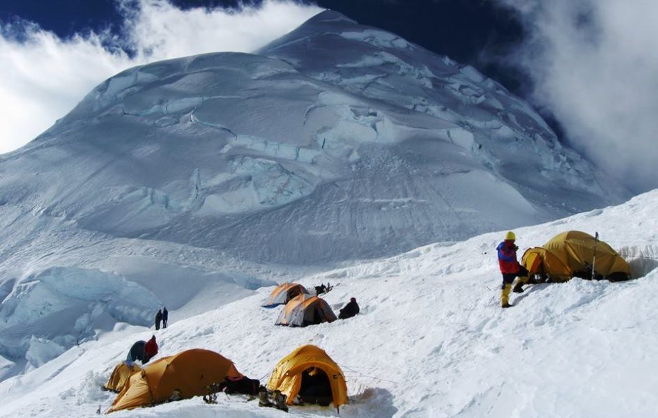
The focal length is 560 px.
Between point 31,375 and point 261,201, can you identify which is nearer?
point 31,375

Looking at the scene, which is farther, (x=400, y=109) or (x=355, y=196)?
(x=400, y=109)

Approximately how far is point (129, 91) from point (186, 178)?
23.8 m

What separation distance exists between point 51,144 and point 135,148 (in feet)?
29.8

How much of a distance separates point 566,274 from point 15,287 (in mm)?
31446

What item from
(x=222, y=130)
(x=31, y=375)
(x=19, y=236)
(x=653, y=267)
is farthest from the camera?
(x=222, y=130)

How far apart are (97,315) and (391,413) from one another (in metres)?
24.7

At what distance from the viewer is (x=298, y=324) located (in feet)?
53.1

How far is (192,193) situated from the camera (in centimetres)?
4319

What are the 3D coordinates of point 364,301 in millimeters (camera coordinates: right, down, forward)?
(1054, 2765, 16641)

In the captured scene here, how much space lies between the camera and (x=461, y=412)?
8.18m

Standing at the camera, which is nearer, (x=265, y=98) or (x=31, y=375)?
(x=31, y=375)

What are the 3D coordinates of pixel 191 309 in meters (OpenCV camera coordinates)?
(-7.37, 5.39, 29.75)

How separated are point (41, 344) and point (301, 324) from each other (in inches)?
682

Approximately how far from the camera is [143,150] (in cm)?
4881

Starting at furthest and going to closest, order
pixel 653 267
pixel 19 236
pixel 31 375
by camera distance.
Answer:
pixel 19 236 → pixel 31 375 → pixel 653 267

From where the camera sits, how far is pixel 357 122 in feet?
176

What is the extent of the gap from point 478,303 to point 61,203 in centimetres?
3927

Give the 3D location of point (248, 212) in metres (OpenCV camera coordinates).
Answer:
(-6.30, 0.30, 43.50)

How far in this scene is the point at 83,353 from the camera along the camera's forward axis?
917 inches

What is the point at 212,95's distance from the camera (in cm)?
5672

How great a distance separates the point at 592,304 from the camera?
9.95m

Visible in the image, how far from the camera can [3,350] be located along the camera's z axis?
28969 mm
